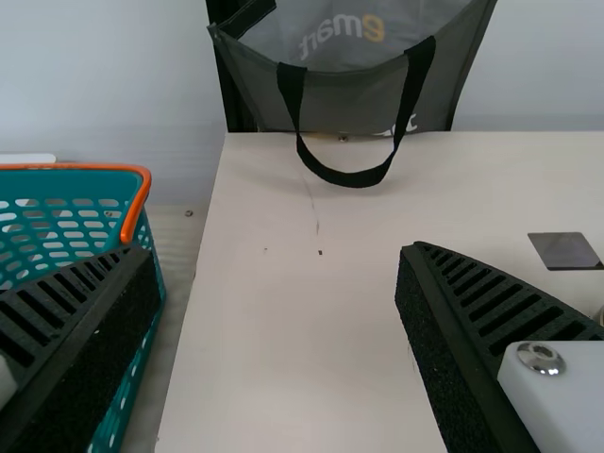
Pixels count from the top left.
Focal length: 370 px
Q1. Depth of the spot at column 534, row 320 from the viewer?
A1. Roughly 3.2 inches

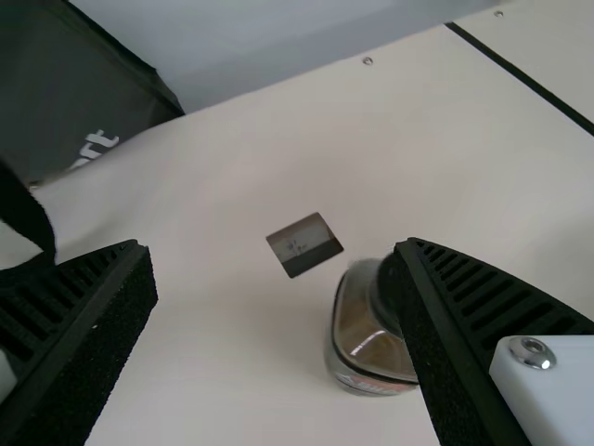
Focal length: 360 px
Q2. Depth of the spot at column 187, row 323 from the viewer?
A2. Roughly 12.5 inches

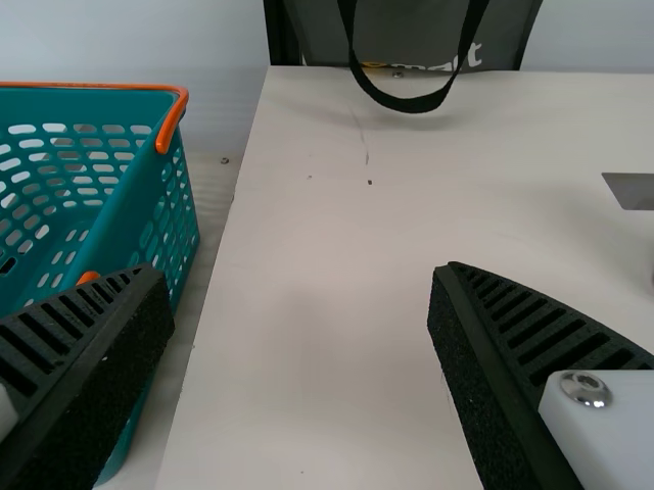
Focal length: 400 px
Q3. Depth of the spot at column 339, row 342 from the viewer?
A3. Roughly 11.1 inches

